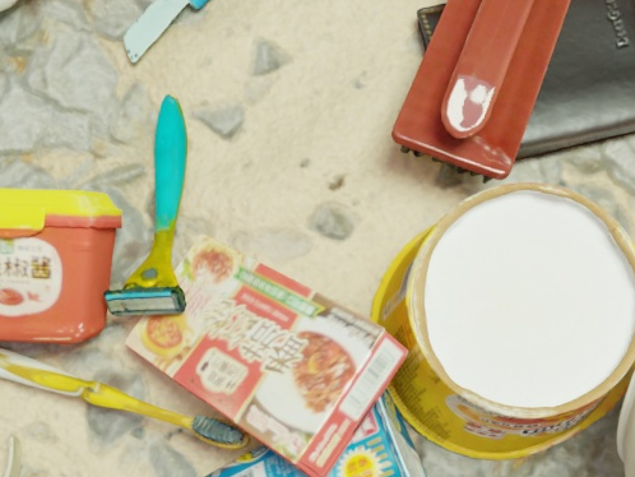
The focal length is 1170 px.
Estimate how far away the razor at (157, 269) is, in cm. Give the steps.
Opposite edges: (164, 96), (163, 314)
Physical span across the line of sight ≈ 11.8 cm
Apparent span = √((164 − 163)² + (314 − 96)²) = 218 px
Depth = focal length × physical span ÷ apparent span = 1170 × 11.8 ÷ 218 = 63.3 cm
